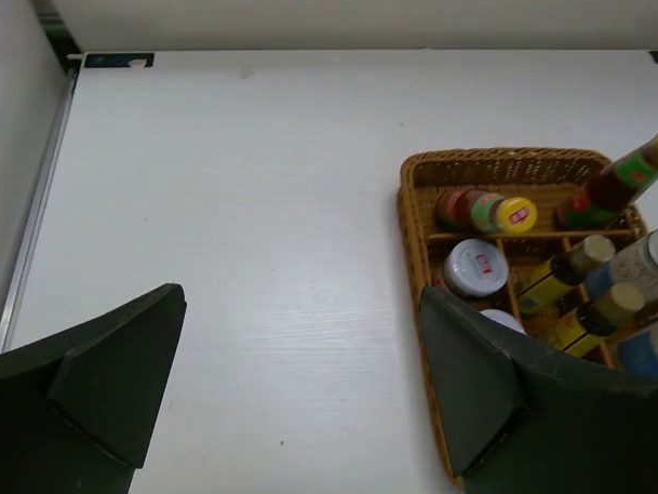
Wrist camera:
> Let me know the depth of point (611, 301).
0.380 metres
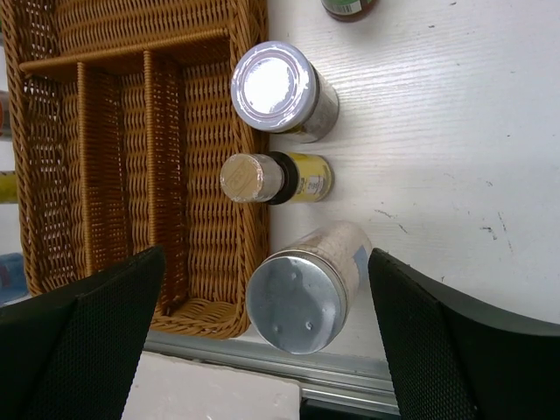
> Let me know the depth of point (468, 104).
0.279 metres
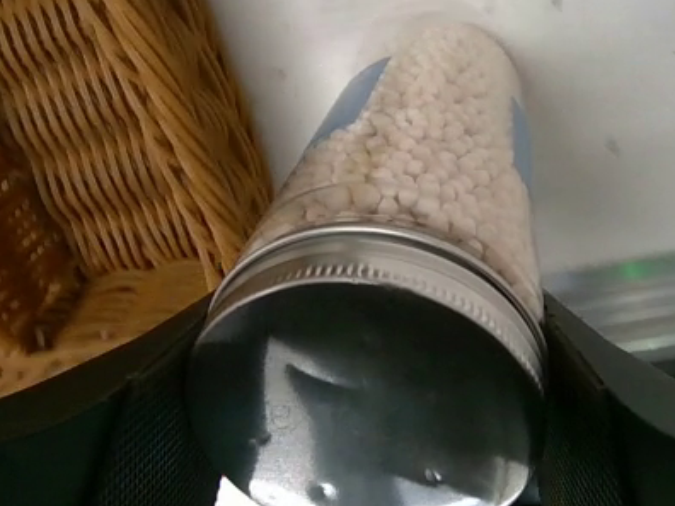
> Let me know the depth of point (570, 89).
0.223 metres
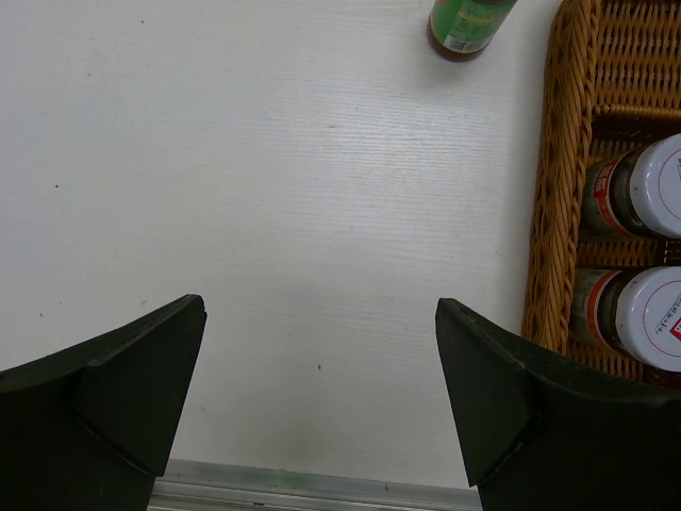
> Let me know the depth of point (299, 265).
0.350 metres
